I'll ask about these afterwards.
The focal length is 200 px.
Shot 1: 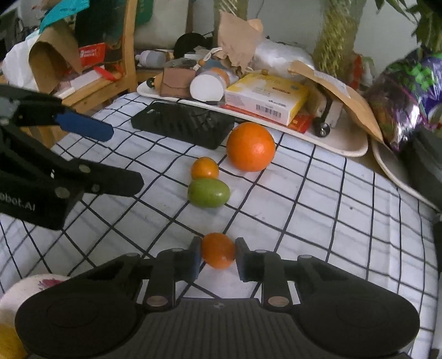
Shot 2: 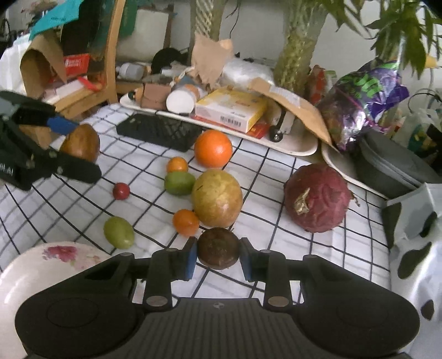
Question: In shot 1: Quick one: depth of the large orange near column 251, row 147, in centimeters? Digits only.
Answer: 19.4

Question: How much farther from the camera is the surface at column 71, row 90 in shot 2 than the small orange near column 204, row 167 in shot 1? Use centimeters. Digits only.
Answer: 35.1

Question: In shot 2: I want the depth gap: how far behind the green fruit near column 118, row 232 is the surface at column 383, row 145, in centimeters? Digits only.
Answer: 7.8

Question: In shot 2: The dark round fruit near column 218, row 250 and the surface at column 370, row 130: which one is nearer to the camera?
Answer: dark round fruit near column 218, row 250

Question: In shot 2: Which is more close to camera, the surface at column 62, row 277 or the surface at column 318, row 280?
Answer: surface at column 318, row 280

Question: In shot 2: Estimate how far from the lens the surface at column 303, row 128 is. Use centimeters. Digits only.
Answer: 37.6

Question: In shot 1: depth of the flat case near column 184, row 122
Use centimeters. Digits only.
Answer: 27.6

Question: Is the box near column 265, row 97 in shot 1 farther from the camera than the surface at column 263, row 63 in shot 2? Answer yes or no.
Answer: No

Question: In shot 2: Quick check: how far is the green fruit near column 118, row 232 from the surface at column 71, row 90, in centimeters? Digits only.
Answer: 71.0

